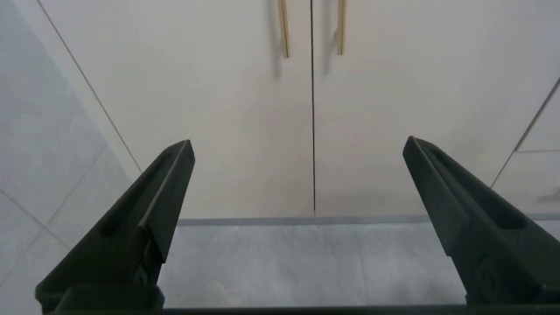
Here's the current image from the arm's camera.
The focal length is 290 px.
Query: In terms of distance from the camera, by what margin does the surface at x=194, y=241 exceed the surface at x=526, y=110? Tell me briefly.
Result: About 345 mm further away.
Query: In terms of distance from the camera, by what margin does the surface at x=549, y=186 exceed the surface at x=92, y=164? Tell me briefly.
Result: About 93 mm further away.
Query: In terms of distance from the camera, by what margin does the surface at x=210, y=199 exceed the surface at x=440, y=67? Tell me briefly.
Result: About 252 mm further away.
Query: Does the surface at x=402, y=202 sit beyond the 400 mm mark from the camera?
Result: yes
